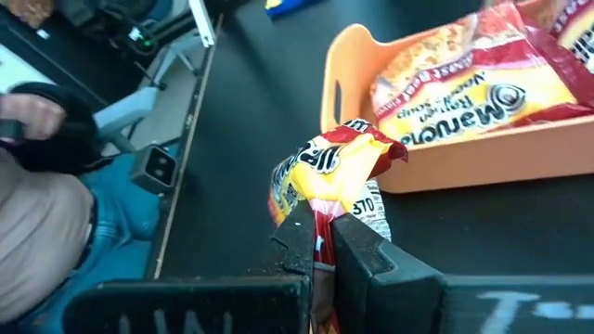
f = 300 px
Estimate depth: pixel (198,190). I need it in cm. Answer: Estimated at 35.7 cm.
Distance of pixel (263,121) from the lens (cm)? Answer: Estimated at 37.2 cm.
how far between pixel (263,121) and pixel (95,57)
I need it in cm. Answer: Around 260.3 cm.
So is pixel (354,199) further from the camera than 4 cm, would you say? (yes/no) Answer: yes
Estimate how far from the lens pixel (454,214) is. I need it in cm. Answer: About 21.2 cm from the camera.
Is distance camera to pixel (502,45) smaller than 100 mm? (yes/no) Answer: no
